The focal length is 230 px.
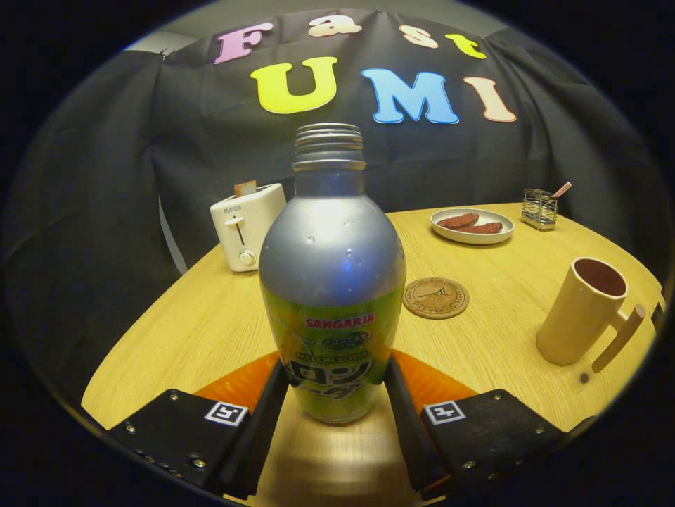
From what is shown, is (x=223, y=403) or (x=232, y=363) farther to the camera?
(x=232, y=363)

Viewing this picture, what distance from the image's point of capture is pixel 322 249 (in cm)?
7.7

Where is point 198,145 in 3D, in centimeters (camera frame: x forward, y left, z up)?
(62.4, 49.1, 44.7)

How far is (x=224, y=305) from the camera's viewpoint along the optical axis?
34.6 cm

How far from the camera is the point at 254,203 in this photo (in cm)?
38.6

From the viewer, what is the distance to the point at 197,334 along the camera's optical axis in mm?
278

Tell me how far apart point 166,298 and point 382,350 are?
1.641 feet

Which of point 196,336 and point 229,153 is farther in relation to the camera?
point 229,153

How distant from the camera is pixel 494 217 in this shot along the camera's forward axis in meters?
0.478

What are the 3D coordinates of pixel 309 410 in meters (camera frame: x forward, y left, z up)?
(0.123, 0.019, -0.124)

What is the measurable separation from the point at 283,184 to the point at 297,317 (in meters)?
0.729

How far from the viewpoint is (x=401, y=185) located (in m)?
0.757

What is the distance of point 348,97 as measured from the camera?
0.625 m

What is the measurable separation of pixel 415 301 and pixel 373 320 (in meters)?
0.220

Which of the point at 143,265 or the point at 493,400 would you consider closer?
the point at 493,400

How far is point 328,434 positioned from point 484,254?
0.402 metres

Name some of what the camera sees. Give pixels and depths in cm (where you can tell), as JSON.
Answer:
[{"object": "white toaster", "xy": [247, 225], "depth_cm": 39.8}, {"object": "bench", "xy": [500, 352], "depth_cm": 17.4}, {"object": "round brown coaster", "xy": [436, 297], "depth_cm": 28.1}, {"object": "wire holder", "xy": [539, 209]}, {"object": "cream cup", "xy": [584, 313]}, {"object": "bottle", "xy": [331, 282], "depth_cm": 7.6}]

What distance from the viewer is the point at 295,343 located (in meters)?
0.090
